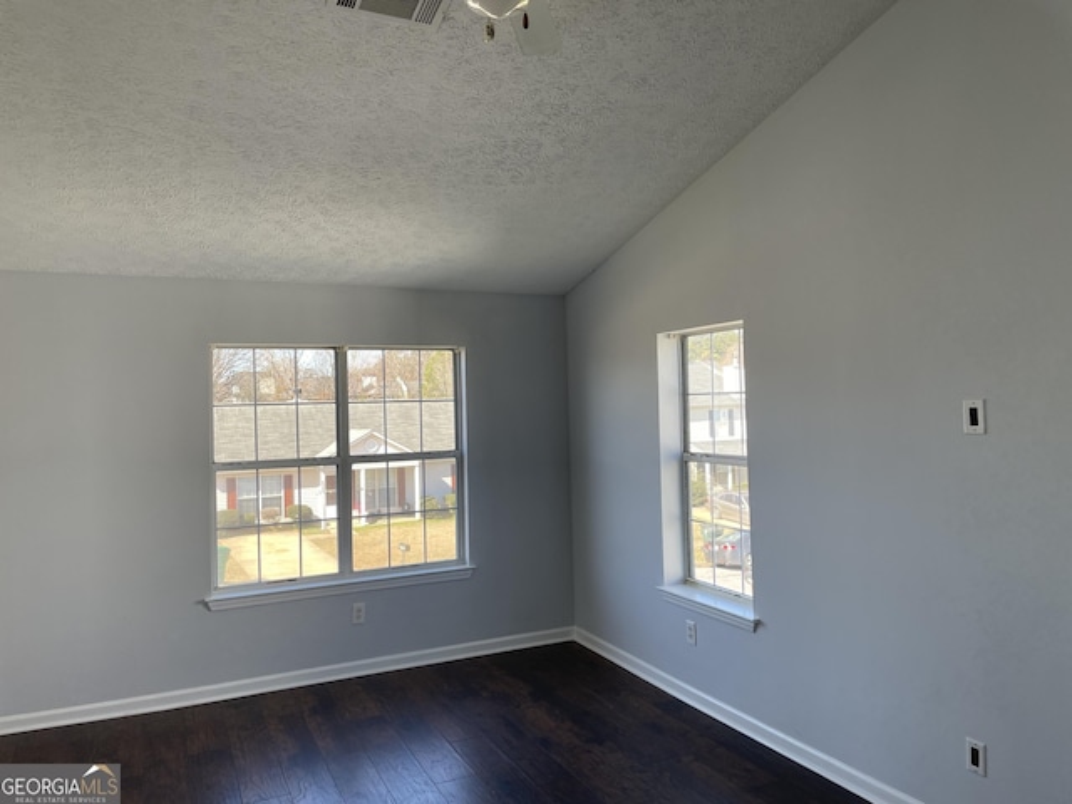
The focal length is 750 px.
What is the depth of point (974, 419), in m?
2.46
